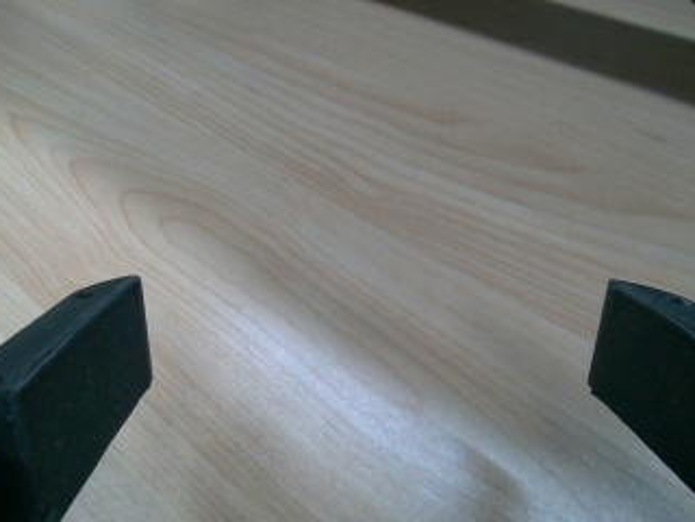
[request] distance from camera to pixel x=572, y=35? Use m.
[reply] I'd say 0.242m.
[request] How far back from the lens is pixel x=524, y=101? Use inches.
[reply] About 7.7in from the camera.
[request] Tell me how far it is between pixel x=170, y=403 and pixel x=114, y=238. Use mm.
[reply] Approximately 55mm.
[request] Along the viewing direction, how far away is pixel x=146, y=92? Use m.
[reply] Maybe 0.181m.
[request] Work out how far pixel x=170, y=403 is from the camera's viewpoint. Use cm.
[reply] It's about 10.1cm away.
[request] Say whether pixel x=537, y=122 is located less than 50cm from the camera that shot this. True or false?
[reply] True
